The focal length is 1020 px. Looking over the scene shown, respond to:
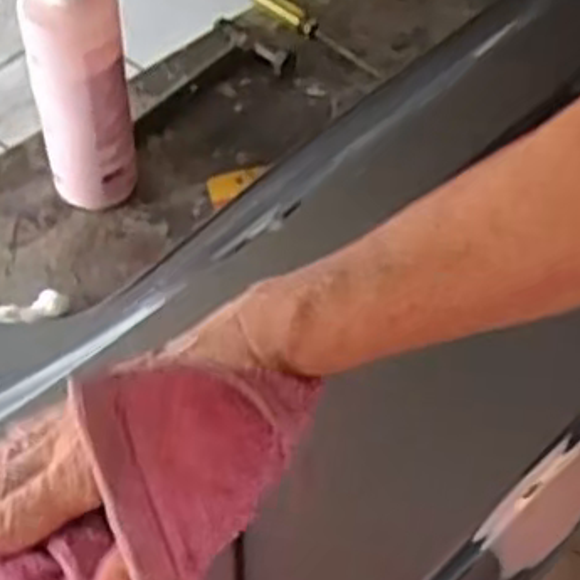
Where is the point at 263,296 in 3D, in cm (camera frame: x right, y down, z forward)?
(-1.1, 0.3, 43.0)

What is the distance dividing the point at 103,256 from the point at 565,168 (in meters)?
0.589

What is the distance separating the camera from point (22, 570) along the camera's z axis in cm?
41.3

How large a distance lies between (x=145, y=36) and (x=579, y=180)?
72.88 inches

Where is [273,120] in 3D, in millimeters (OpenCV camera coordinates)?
(-17, -176, 1069)

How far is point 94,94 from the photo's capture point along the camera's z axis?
85.8 centimetres

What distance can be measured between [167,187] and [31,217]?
0.130 metres

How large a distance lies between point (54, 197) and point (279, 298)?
0.604m

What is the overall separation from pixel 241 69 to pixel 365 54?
0.452ft

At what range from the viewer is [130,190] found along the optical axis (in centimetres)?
96.9

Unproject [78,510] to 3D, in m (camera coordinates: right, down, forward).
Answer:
(-0.086, 0.090, 0.419)

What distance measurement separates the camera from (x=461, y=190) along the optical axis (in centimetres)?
42.4

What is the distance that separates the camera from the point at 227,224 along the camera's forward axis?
881 mm

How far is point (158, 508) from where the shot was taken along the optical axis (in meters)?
0.390

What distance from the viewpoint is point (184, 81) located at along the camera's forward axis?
1068 millimetres

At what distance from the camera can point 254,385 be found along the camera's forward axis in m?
0.400

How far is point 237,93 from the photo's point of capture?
1065 millimetres
